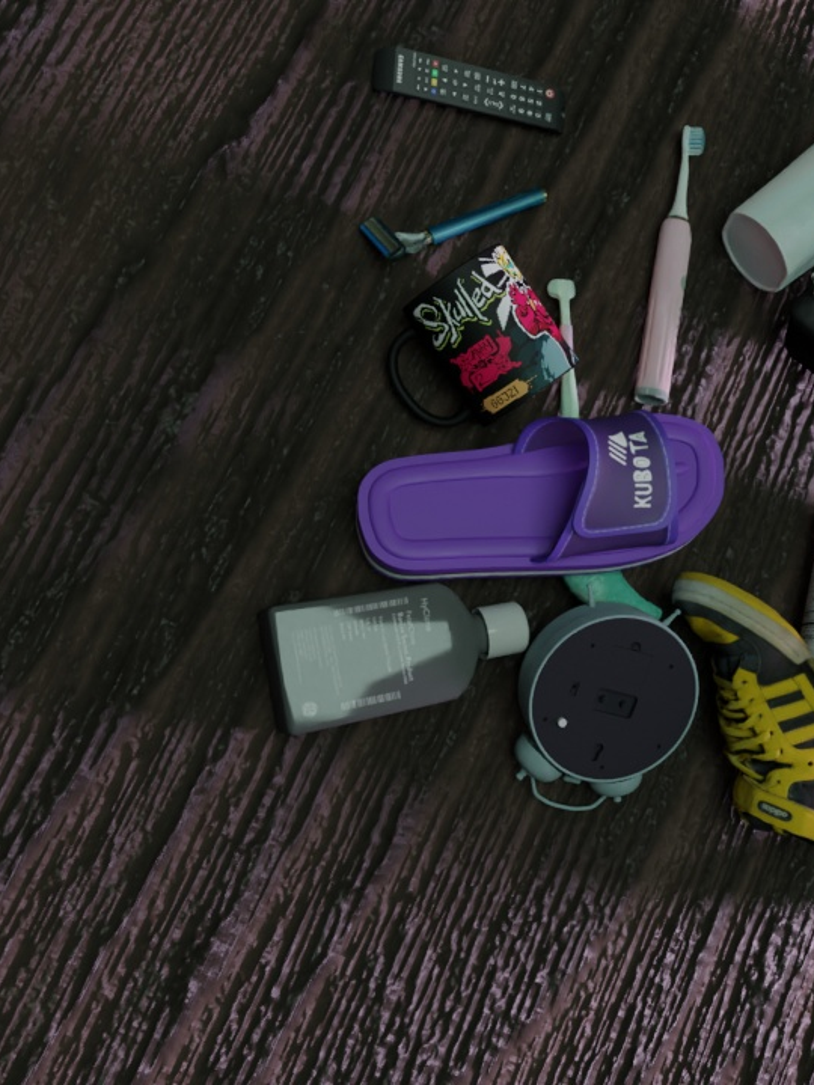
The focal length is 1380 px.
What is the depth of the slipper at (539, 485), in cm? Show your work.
Opposite edges: (356, 512), (725, 482)
Actual size parallel to the image plane ≈ 25.2 cm
Apparent size = √((725 - 356)² + (512 - 482)²) = 370 px
Depth = focal length × actual size / apparent size = 1380 × 25.2 / 370 = 94.0 cm
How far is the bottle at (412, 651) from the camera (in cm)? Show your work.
Opposite edges: (272, 672), (528, 626)
Actual size parallel to the image plane ≈ 17.5 cm
Apparent size = √((528 - 272)² + (672 - 626)²) = 260 px
Depth = focal length × actual size / apparent size = 1380 × 17.5 / 260 = 92.9 cm
